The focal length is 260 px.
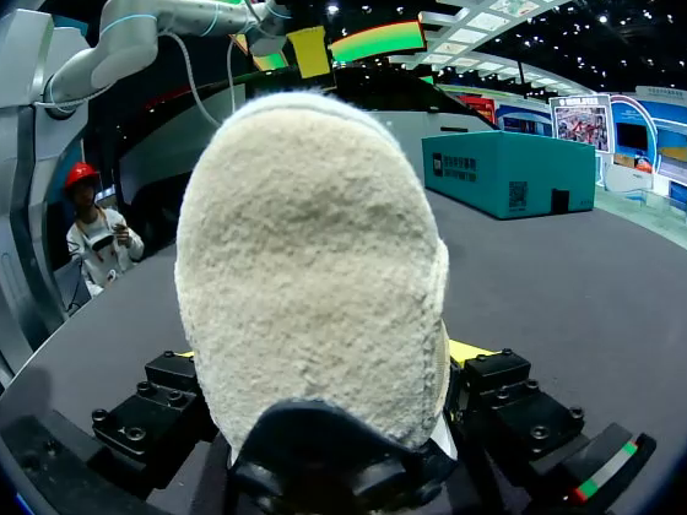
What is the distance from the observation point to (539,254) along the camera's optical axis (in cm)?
23.6

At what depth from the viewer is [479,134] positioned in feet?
1.189

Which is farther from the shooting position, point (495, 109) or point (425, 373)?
point (495, 109)

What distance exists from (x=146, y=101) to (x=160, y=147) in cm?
88.7

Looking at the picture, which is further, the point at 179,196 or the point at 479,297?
the point at 179,196

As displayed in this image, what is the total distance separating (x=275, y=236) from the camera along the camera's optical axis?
48 millimetres

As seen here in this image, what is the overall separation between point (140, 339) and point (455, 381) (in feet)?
0.783

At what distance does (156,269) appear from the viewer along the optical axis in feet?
1.068

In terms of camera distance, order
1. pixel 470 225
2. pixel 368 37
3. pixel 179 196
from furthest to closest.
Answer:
pixel 368 37, pixel 179 196, pixel 470 225

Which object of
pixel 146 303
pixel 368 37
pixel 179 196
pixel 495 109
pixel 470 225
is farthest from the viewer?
pixel 495 109

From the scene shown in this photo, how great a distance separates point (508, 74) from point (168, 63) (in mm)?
6999

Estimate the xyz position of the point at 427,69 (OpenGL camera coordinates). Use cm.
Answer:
(187.7, 406.8, -436.1)

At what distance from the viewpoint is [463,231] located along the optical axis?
1.088ft

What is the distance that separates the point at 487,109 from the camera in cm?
458.1

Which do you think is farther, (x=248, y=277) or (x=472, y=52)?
(x=472, y=52)

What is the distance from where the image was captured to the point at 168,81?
2079mm

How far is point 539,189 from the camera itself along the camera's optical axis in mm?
336

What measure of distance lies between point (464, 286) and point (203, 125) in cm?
285.3

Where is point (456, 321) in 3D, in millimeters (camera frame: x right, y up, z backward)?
(79, -45, -166)

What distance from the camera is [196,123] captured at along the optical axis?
2.138 metres

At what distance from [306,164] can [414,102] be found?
109.66 inches

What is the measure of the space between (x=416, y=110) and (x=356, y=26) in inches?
138.09

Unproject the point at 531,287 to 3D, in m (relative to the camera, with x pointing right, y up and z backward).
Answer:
(0.165, -0.028, -0.183)
